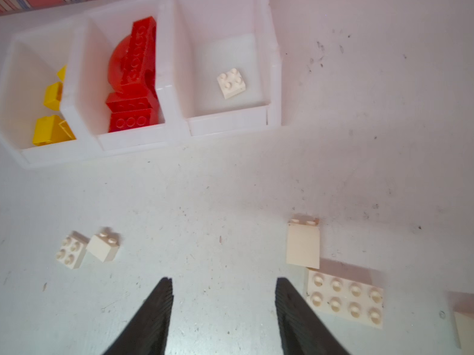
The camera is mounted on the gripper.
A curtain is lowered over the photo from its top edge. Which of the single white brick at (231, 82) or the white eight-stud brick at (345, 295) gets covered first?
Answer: the single white brick
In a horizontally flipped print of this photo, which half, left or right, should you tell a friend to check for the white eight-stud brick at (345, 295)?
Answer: left
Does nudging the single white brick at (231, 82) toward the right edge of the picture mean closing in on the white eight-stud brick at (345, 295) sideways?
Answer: yes
